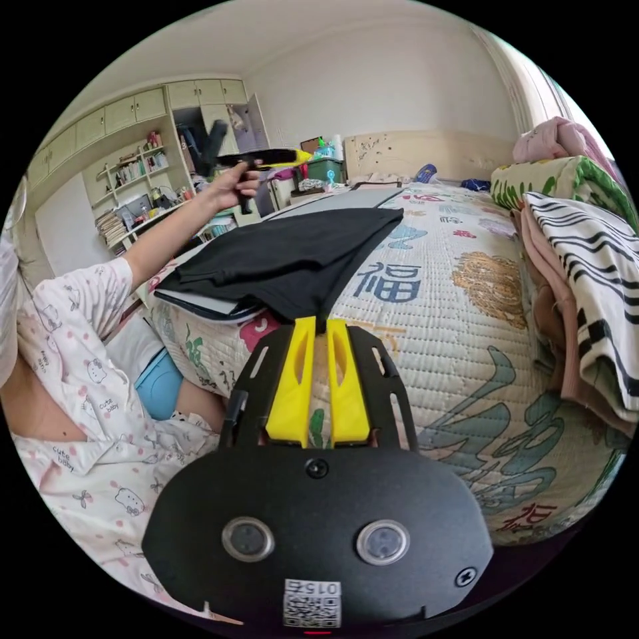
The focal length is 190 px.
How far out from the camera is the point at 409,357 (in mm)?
195

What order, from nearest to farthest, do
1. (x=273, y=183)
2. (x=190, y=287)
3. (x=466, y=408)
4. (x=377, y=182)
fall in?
(x=466, y=408) < (x=190, y=287) < (x=377, y=182) < (x=273, y=183)

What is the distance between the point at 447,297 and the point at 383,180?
107.40 inches

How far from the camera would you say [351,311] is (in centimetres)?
26.8

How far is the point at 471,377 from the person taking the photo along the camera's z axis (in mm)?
155

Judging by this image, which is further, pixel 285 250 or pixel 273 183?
pixel 273 183

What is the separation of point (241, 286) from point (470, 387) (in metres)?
0.389

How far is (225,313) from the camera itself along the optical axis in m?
0.291

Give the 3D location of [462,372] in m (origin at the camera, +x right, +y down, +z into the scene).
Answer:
(0.152, 0.050, 0.162)

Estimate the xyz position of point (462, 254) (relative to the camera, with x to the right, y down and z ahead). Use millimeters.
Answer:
(300, -148, 312)

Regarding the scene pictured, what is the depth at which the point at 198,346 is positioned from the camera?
1.375 ft

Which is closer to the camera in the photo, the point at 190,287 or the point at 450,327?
the point at 450,327

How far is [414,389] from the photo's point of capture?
0.568ft

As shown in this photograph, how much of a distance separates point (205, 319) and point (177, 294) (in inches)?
8.49

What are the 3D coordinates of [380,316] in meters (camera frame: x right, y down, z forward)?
(0.081, -0.012, 0.249)

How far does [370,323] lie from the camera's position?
0.244 meters

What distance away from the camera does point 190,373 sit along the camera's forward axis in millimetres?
595

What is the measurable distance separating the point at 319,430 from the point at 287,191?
12.685 feet

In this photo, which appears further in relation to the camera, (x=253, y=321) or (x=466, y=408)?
(x=253, y=321)

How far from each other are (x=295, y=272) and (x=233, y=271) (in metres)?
0.138

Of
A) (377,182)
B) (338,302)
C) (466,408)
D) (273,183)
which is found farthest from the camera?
(273,183)

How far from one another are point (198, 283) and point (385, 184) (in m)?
2.562

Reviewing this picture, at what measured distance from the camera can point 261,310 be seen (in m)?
0.299
